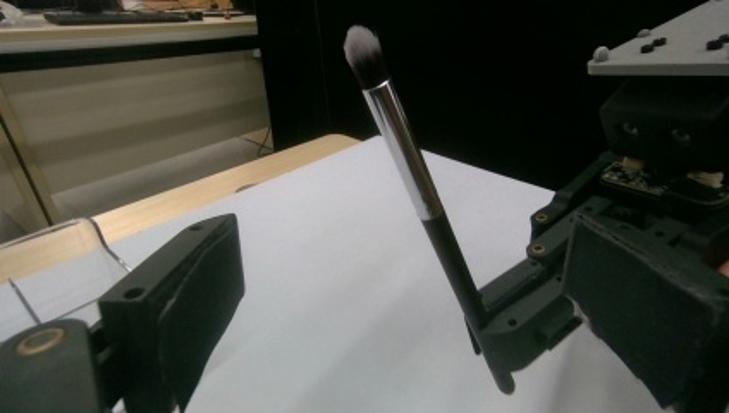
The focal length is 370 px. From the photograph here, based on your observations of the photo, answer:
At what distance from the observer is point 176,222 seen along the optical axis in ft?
1.297

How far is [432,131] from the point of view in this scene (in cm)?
117.8

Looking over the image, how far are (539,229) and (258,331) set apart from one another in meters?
0.210

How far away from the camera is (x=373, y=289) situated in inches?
12.76

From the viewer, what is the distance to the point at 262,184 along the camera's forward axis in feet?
1.563

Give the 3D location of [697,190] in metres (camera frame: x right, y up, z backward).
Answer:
(0.130, 0.006, -0.145)

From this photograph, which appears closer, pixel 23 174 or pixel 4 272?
pixel 4 272

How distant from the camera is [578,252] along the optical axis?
9.1cm

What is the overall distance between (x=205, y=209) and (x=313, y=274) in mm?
168

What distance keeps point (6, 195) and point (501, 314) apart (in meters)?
1.531

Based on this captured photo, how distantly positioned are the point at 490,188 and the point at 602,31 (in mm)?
550

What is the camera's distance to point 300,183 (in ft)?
1.590

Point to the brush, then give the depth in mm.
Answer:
[413, 176], 101 mm

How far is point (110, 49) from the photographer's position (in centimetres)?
89.0

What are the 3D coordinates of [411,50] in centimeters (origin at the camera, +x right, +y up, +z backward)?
(14.0, 47.0, -112.3)

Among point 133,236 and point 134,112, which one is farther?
point 134,112

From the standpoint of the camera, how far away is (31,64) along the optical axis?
0.790 metres

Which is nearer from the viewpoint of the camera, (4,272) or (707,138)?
(707,138)
